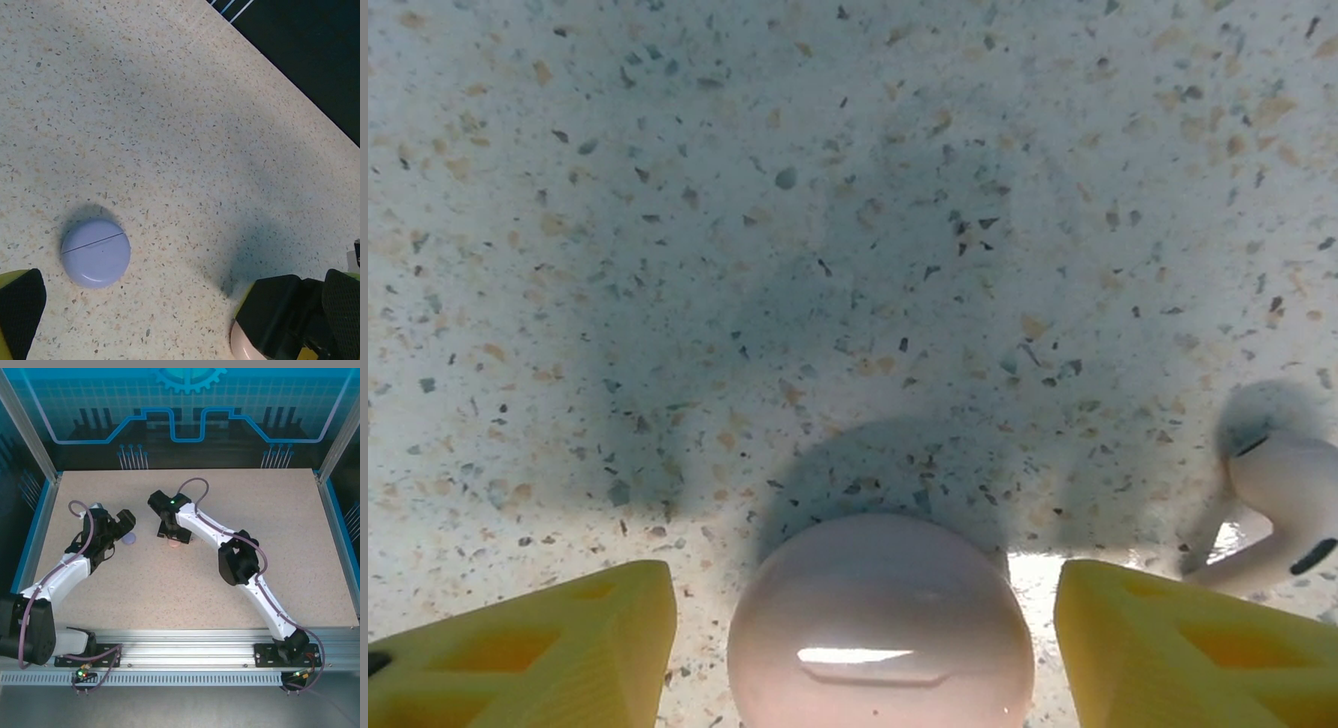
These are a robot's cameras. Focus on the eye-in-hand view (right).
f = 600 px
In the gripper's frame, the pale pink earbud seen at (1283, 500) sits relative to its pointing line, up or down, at 16 mm up.
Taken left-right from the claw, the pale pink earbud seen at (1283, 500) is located 62 mm to the right.
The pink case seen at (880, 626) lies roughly 8 mm from the fingertips.
